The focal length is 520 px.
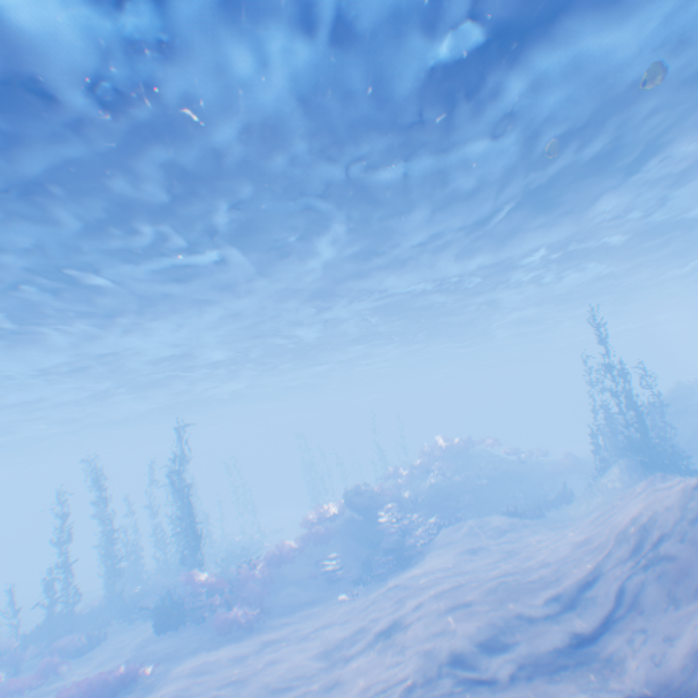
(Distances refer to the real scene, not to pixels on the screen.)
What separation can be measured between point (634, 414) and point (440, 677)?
568 inches

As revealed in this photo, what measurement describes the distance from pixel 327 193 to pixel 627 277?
28619 mm

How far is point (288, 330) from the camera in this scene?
3040cm

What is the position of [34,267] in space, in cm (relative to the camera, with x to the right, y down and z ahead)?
(-930, -242, 1673)

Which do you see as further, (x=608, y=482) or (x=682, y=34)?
(x=608, y=482)

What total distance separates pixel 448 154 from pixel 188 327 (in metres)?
16.0

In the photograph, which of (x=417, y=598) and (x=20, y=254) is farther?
(x=20, y=254)

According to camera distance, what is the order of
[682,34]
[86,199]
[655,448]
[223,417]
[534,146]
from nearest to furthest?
[682,34] < [86,199] < [534,146] < [655,448] < [223,417]

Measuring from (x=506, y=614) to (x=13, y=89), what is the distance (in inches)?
542

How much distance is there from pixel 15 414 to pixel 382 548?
29.2 meters

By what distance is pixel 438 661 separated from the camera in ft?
33.0

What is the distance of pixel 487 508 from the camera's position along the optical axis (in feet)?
90.6

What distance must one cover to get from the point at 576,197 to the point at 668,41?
8.22 m

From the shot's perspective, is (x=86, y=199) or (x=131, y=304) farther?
(x=131, y=304)

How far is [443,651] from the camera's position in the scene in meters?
10.3

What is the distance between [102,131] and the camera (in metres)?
11.3

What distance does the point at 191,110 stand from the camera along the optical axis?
11116mm

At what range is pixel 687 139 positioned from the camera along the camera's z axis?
53.4 feet

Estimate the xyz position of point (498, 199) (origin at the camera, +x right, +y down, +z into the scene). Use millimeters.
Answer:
(5416, -5334, 18138)

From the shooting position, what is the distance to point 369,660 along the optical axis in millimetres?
11700

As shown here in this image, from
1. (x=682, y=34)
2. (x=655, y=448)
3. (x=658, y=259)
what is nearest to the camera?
(x=682, y=34)

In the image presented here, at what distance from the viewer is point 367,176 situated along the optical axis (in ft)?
49.1

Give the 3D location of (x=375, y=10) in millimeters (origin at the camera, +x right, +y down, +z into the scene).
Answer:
(526, -6010, 9334)
